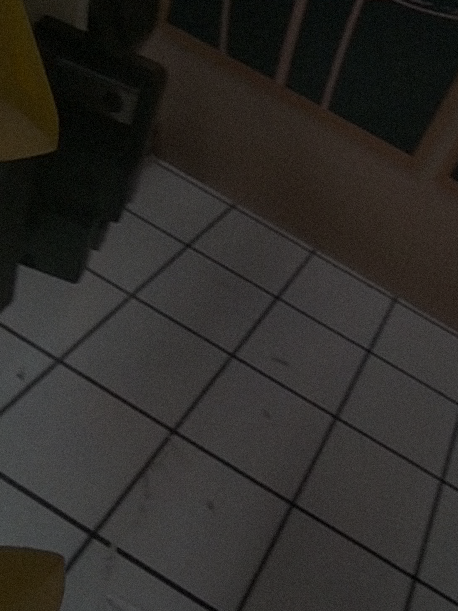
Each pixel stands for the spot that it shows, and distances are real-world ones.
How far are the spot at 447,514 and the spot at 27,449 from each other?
31.6 cm
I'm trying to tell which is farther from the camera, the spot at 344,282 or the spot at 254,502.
the spot at 344,282
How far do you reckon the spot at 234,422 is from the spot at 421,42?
41.1 cm
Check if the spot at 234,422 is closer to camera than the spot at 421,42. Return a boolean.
true
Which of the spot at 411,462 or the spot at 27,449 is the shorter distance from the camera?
the spot at 27,449
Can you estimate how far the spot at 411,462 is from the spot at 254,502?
15.2 cm
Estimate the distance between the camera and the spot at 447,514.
50.1 cm
